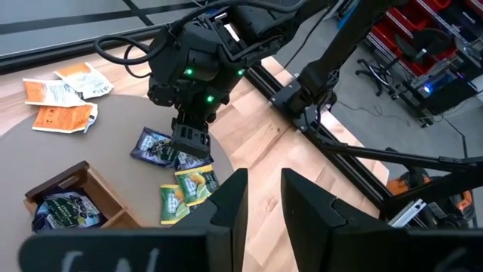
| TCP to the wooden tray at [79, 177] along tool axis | 182 mm |
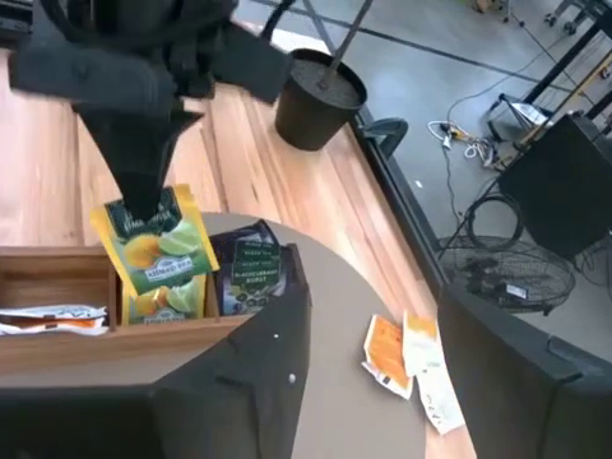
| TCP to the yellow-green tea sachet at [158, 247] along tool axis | 171 mm |
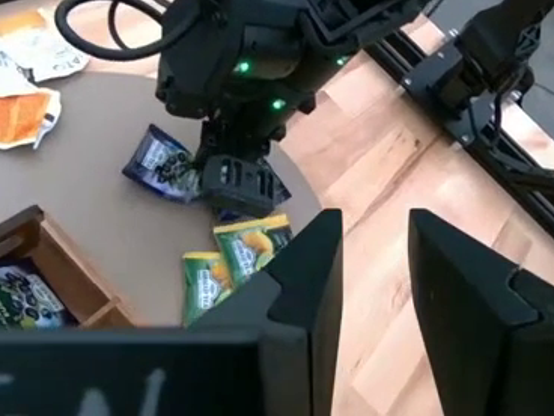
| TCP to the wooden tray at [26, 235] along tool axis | 182 mm |
